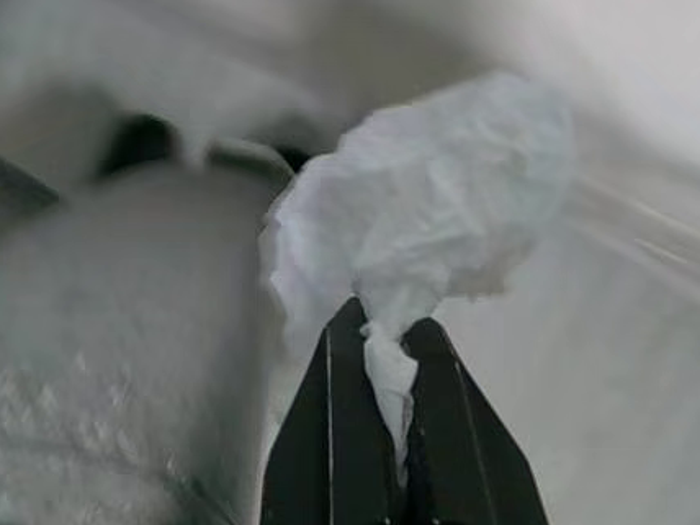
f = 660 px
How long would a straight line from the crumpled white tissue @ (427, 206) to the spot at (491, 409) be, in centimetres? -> 3.2 cm.
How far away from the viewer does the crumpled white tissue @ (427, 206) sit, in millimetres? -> 98 mm.
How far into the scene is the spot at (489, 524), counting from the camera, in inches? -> 2.6 in.
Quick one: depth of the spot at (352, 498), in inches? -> 2.7 in.
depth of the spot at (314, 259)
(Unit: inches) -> 4.1 in.
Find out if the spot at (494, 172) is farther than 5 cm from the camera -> Yes.
